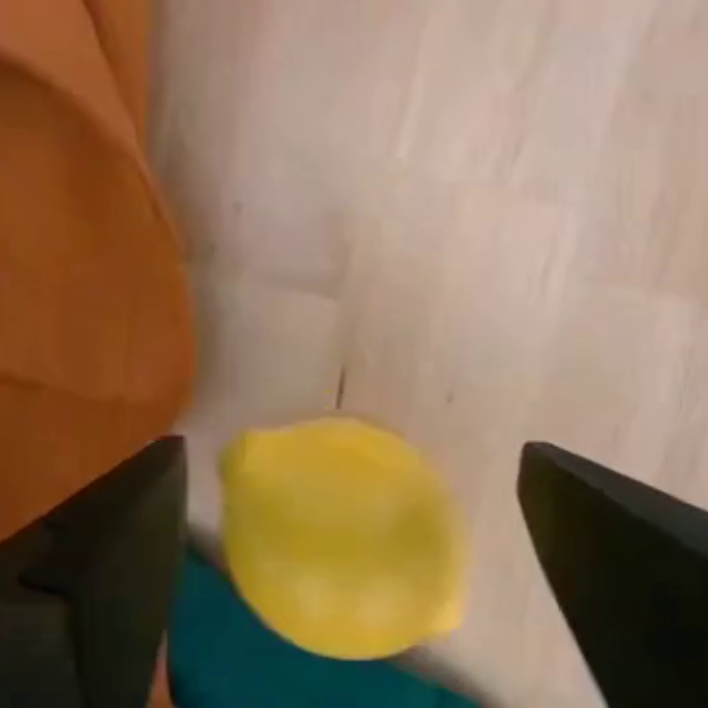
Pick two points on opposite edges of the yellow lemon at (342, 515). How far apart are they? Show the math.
True size ≈ 4.4 cm
Endpoints: (340, 417), (347, 657)
Apparent size = √((347 - 340)² + (657 - 417)²) = 240 px
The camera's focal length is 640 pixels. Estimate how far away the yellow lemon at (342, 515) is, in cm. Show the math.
Depth = focal length × true size / apparent size = 640 × 4.4 / 240 = 11.7 cm
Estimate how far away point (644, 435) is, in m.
0.141
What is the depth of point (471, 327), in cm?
14.3
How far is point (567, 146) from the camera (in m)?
0.138
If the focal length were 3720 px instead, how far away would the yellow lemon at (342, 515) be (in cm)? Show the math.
Depth = focal length × true size / apparent size = 3720 × 4.4 / 240 = 68.2 cm
